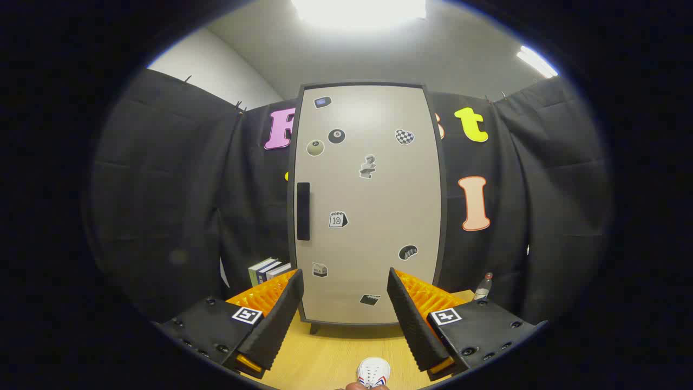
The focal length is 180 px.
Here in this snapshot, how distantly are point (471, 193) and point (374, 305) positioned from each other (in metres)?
0.736

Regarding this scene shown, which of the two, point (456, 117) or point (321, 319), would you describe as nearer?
point (321, 319)

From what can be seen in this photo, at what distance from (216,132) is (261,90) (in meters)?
1.008

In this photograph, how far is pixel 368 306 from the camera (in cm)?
40.9

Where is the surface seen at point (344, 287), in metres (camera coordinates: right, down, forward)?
(-0.018, 0.250, 0.406)

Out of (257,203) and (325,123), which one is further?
(257,203)

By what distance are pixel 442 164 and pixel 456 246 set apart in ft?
1.962

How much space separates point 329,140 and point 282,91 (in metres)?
2.126

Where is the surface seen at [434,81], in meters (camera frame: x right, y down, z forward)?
(1.000, -1.661, 1.463)

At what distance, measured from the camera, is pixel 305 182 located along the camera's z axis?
1.324 ft

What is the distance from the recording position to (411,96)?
0.383m

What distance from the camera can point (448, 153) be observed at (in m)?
0.768

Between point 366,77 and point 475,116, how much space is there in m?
1.516

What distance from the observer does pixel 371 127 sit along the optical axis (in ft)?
1.284

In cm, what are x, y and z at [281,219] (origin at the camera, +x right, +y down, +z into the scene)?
(-35.4, 10.2, 85.3)

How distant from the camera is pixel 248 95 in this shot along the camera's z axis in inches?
46.62

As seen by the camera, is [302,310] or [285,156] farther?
[285,156]

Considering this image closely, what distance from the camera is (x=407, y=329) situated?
3.00 inches

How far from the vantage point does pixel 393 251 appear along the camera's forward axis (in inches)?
15.35

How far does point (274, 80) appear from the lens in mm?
1518

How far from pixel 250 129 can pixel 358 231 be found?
1075mm
